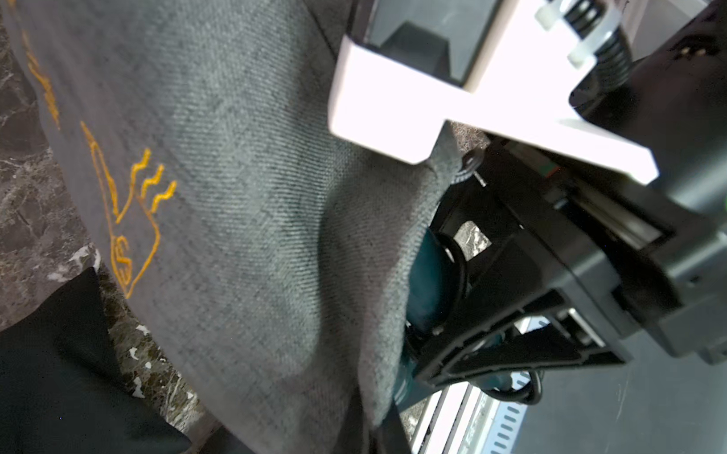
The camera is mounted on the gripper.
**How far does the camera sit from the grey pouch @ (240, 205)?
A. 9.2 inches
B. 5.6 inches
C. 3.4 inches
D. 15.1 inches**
C.

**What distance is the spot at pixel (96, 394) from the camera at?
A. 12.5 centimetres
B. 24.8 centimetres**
B.

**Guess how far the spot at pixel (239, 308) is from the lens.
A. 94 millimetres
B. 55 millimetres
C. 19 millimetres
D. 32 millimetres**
A.

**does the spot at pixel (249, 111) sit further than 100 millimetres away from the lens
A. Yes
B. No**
B.

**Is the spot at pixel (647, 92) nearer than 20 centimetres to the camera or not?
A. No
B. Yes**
B.

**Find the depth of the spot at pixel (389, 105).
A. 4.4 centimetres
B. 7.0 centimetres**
B.

